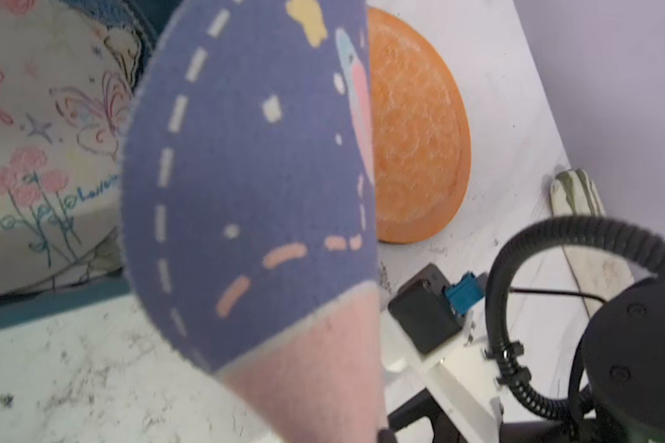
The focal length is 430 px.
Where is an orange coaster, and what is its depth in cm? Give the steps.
Location: (420, 122)
Opposite edges: (417, 32), (425, 238)
Size in pixels = sqrt((425 - 417)^2 + (238 - 32)^2) = 206 px
Real size: about 20.1 cm
Depth = focal length * real size / size in pixels = 430 * 20.1 / 206 = 42.0 cm
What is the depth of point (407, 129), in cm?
41.8
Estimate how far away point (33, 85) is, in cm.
24.1
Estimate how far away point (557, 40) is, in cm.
60.0
